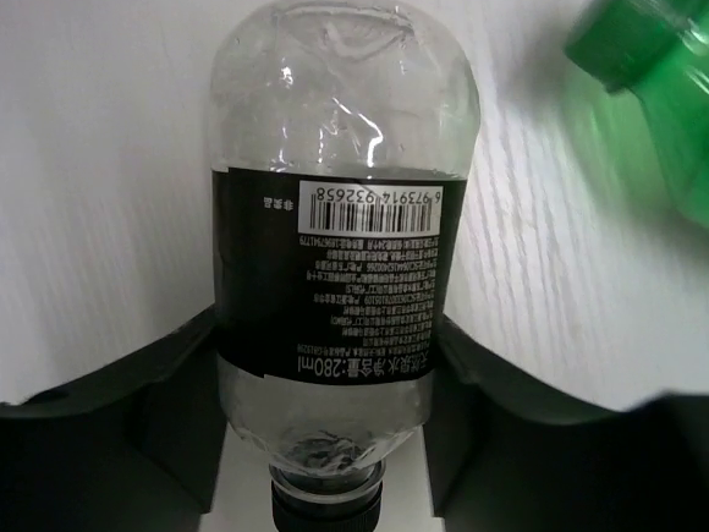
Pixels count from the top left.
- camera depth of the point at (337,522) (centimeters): 12.2
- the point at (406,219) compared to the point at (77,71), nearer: point at (406,219)
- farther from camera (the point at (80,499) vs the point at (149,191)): point at (149,191)
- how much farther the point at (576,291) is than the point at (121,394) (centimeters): 8.7
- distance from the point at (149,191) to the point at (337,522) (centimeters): 11.8
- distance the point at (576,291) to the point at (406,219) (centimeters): 9.4
